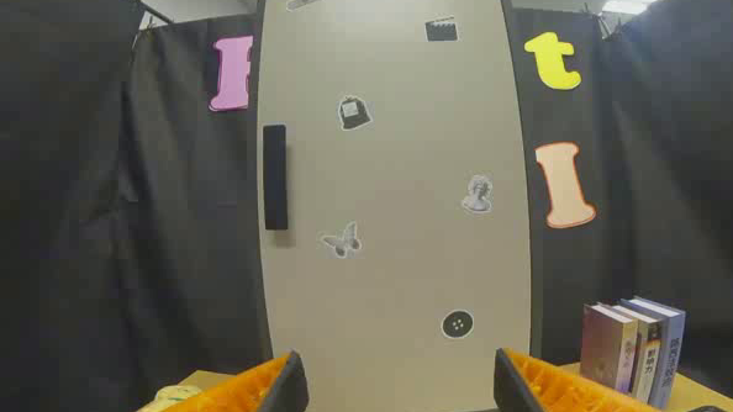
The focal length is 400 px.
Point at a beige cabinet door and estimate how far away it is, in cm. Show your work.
Pixel: (395, 220)
Opposite edges: (259, 189), (526, 177)
Size in the image = sqrt((526 - 259)^2 + (189 - 177)^2) = 267 px
Actual size: about 33.0 cm
Depth = focal length * actual size / size in the image = 400 * 33.0 / 267 = 49.4 cm
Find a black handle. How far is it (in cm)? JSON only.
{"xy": [274, 177], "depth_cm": 47.7}
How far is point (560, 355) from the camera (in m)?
1.196
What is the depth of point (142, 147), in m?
1.111
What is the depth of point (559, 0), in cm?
308.0
